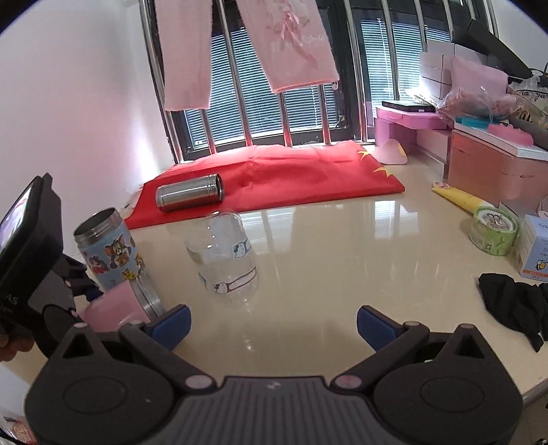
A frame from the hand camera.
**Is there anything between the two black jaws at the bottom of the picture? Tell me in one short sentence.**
No, the jaws are open and there is nothing between them.

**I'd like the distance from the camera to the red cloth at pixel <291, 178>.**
0.547 metres.

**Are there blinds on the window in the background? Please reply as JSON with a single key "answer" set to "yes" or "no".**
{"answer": "yes"}

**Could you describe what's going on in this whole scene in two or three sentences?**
A pale tabletop has several cup-like objects on its left side and a bright red cloth spread along its back. Pink fabric hangs in front of a window with blinds, and boxes and other odds and ends are gathered on the right. Black gripper parts reach in from the bottom and the left.

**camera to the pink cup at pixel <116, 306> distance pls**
0.193 metres.

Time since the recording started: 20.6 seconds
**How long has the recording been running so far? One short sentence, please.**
The recording has been running for 20.6 seconds.

